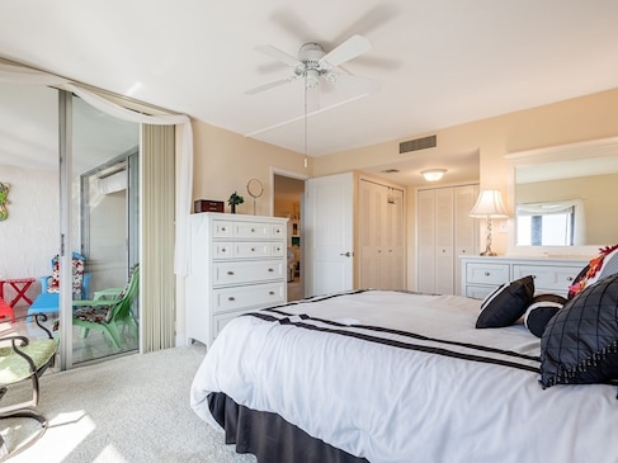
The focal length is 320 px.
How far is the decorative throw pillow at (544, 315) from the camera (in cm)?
137.6
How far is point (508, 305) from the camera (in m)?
1.518
